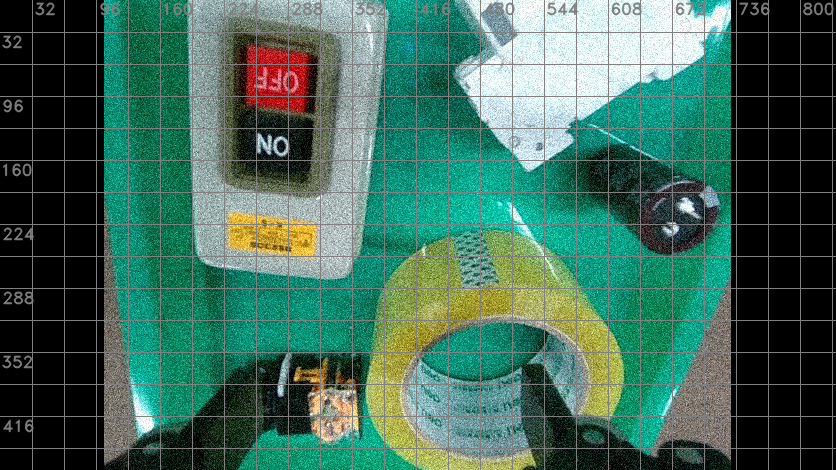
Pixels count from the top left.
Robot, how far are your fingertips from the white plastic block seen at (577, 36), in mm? Around 137 millimeters to the white plastic block seen at (577, 36).
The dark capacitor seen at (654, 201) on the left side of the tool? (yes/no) No
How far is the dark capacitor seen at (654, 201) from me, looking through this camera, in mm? That's 156 millimeters.
